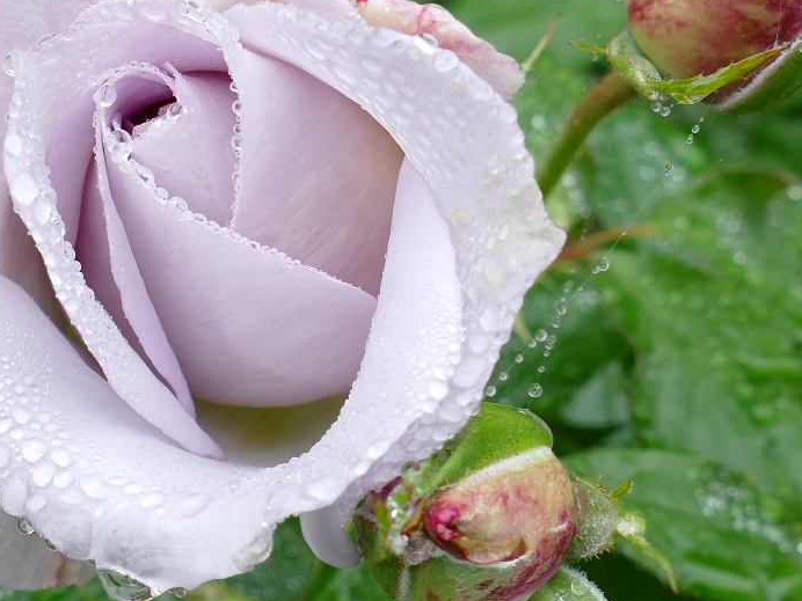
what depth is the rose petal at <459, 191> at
15.7 cm
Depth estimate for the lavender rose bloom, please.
16.7 cm
